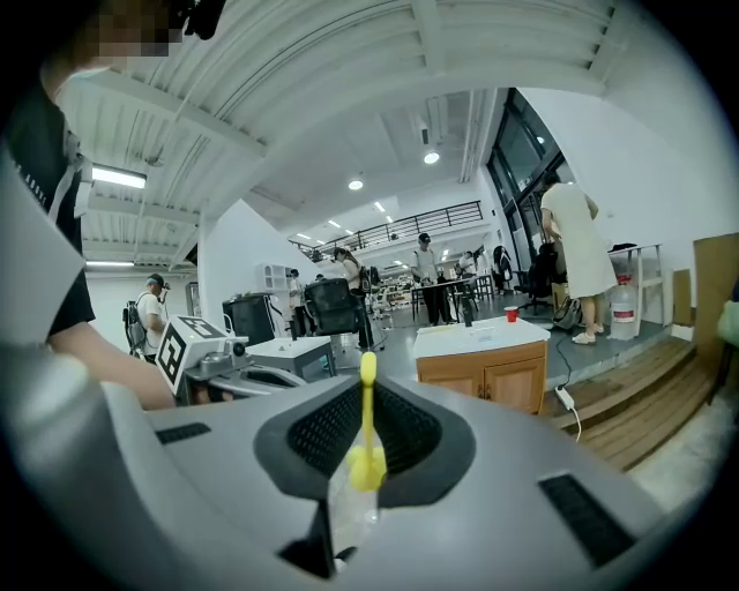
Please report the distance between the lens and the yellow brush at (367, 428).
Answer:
approx. 0.1 m
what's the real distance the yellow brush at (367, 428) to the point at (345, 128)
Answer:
approx. 6.2 m
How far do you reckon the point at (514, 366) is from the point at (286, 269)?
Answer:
approx. 4.9 m
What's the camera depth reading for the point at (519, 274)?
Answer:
approx. 2.5 m
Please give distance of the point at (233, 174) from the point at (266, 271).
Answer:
approx. 2.5 m
